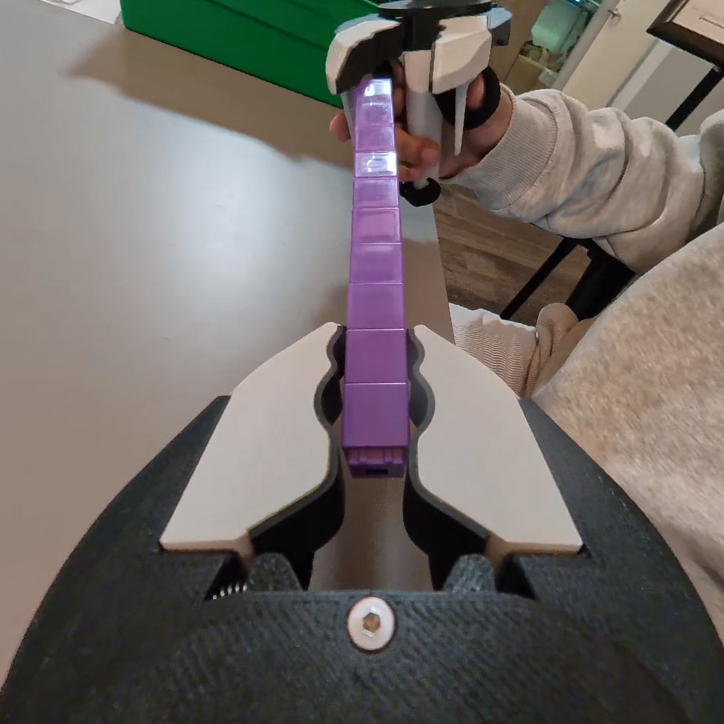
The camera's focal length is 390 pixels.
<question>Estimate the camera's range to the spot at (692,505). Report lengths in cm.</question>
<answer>23.4</answer>
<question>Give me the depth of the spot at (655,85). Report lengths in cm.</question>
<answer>229.3</answer>
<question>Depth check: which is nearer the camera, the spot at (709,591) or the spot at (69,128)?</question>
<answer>spot at (709,591)</answer>
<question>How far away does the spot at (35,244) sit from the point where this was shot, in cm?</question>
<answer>21.2</answer>
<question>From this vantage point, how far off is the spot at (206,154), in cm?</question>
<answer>31.2</answer>
